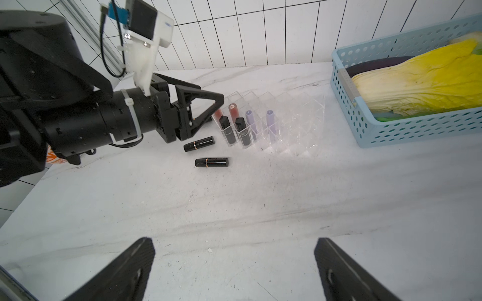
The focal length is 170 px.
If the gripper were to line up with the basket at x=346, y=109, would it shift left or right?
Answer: right
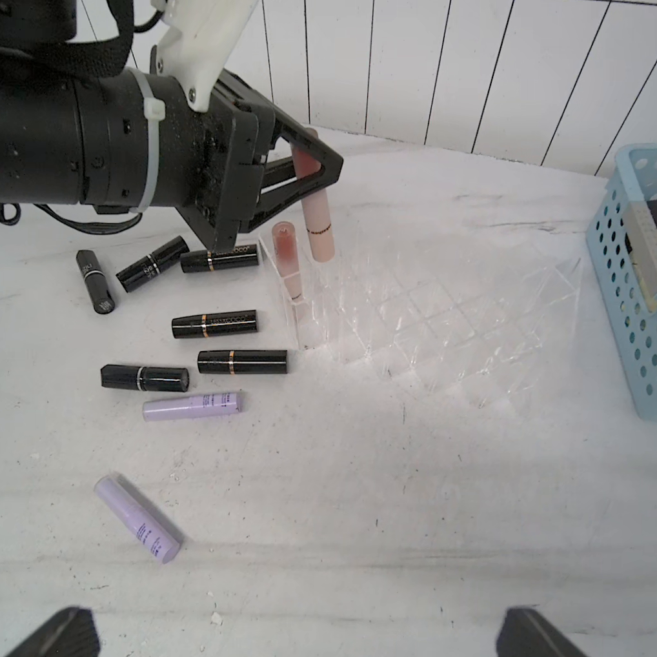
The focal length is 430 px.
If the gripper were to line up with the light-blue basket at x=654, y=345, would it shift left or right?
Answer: right
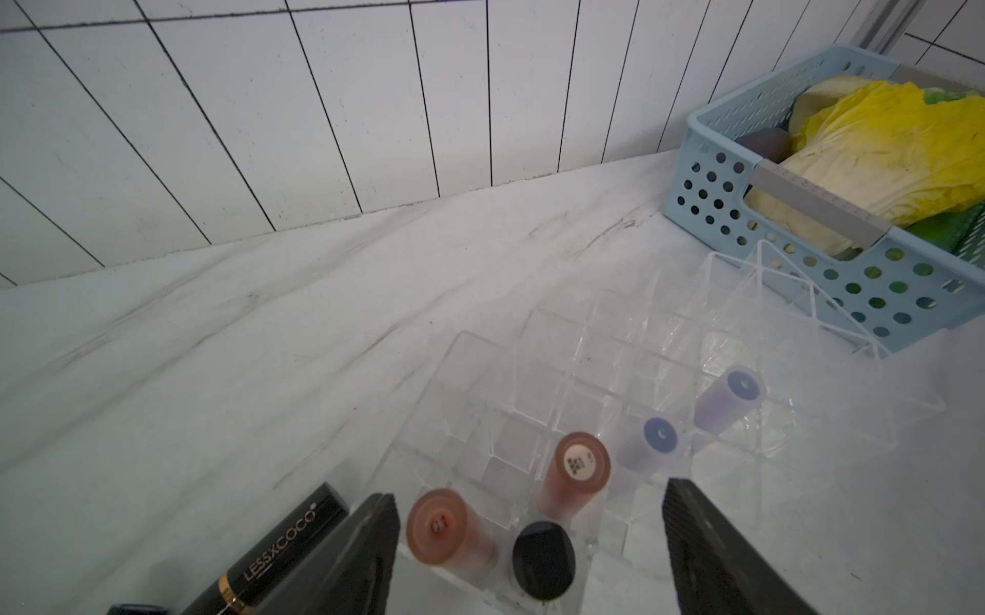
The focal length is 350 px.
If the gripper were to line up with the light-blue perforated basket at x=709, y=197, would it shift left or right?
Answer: right
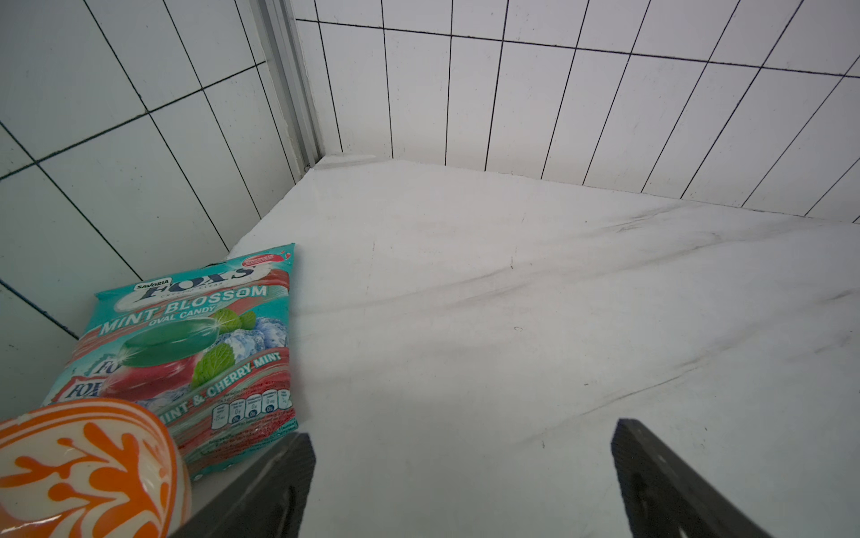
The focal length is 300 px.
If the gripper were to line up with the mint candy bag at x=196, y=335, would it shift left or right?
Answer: left
